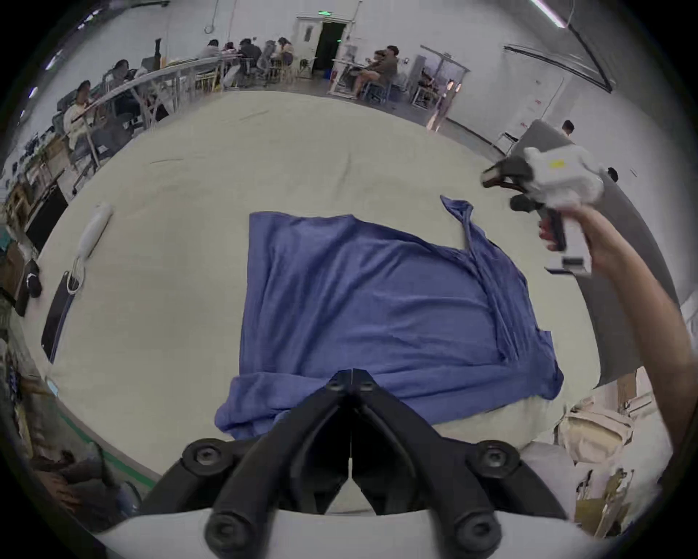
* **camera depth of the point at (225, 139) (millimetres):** 405
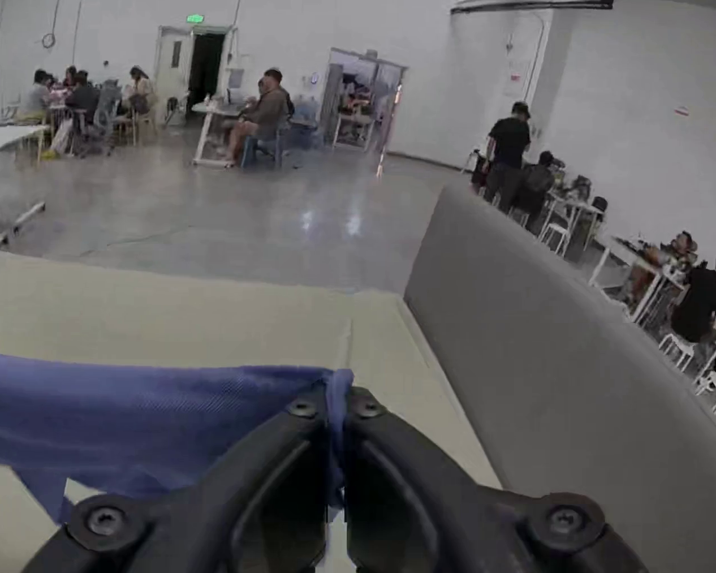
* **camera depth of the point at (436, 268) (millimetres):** 1071
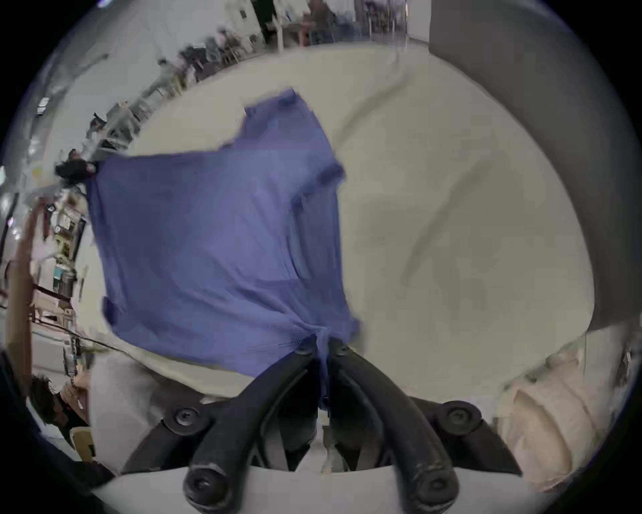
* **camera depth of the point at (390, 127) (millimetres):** 292
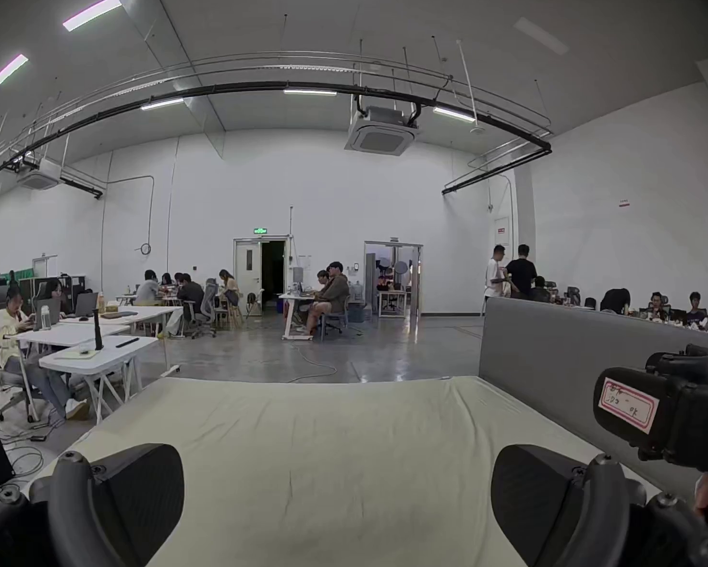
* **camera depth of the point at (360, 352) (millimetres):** 3917
